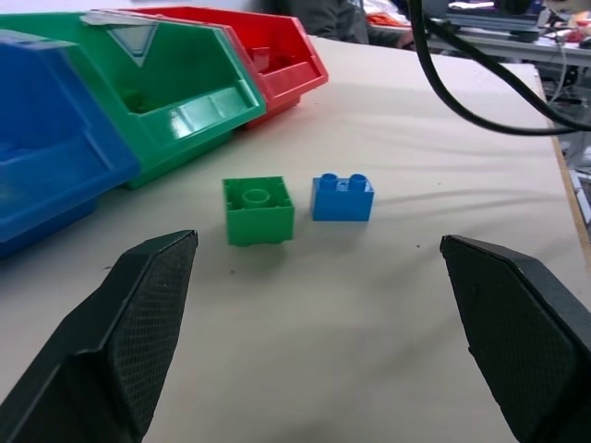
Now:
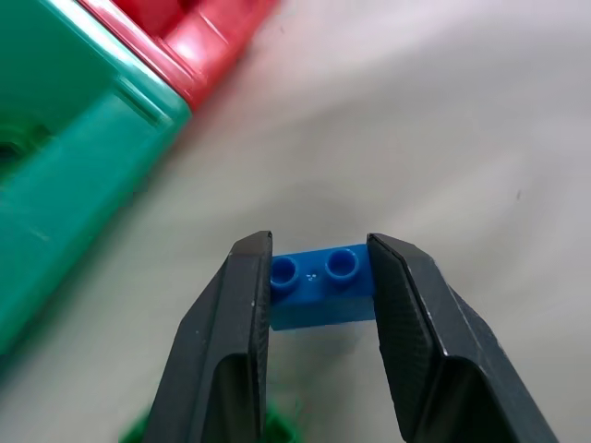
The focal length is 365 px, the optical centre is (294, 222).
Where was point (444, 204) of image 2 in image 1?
[400, 181]
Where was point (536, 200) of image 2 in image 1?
[450, 189]
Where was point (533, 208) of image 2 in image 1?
[448, 191]
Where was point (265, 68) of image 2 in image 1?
[304, 116]
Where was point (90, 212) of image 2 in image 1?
[213, 128]
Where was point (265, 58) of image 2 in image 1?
[305, 112]
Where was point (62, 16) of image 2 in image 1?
[222, 44]
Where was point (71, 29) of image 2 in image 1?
[224, 51]
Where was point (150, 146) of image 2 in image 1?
[245, 115]
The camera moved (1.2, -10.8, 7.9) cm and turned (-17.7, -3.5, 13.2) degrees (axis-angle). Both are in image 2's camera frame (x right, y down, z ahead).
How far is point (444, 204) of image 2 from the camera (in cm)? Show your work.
Same point in image 1: (400, 181)
Lens distortion: small
Corrected for the turn = (400, 181) rotated by (17.7, 3.5, -13.2) degrees = (409, 27)
Disparity in y = 27 − 204 = -177 px
Pixels from centre = 27 − 222 = -195 px
Depth = (focal length × move down − pixels from centre × move ahead) / disparity = (365 × (-10.8) − (-195) × 7.9) / (-177) = (-3942 − (-1540.5)) / (-177) = -2401.5 / (-177) = 13.6 cm
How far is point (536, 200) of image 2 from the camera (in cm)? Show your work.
Same point in image 1: (450, 189)
Lens distortion: small
Corrected for the turn = (450, 189) rotated by (17.7, 3.5, -13.2) degrees = (467, 22)
Disparity in y = 22 − 200 = -178 px
Pixels from centre = 22 − 222 = -200 px
Depth = (focal length × move down − pixels from centre × move ahead) / disparity = (365 × (-10.8) − (-200) × 7.9) / (-178) = (-3942 − (-1580)) / (-178) = -2362 / (-178) = 13.3 cm
